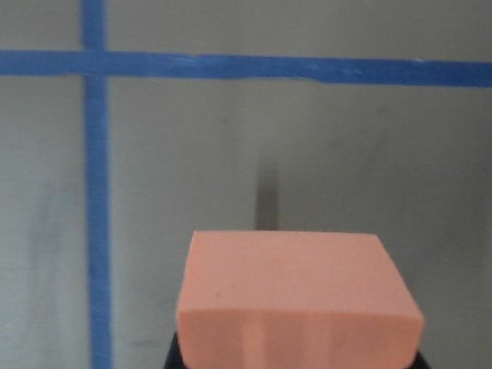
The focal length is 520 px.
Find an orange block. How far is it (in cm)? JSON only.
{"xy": [300, 323], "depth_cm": 12.4}
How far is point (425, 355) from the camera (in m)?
0.223
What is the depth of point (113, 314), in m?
0.224
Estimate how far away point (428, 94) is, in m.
0.207
